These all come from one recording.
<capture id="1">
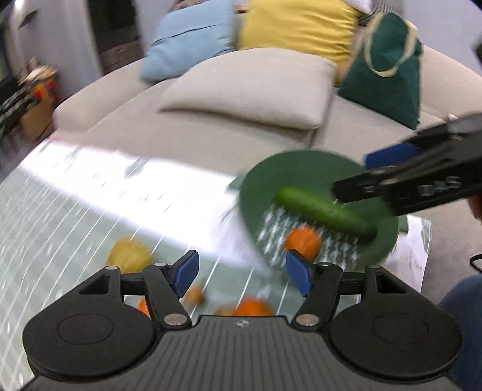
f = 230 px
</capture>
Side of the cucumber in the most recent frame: right.
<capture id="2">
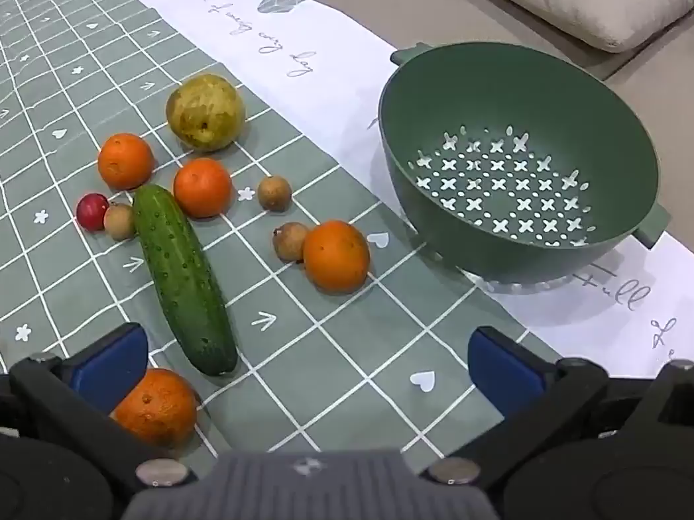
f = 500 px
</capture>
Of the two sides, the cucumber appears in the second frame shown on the left.
